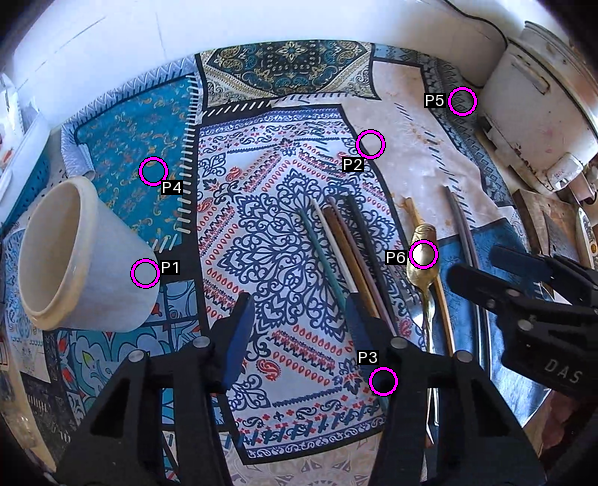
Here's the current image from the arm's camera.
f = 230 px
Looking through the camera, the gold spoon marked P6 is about 17.6 cm away.
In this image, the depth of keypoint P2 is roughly 24.2 cm.
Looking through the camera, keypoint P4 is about 20.6 cm away.
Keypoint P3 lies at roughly 6.1 cm from the camera.
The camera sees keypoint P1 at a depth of 14.2 cm.
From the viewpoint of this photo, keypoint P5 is 27.3 cm away.
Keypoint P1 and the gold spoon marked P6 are 22.2 cm apart.
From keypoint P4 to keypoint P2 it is 24.6 cm.
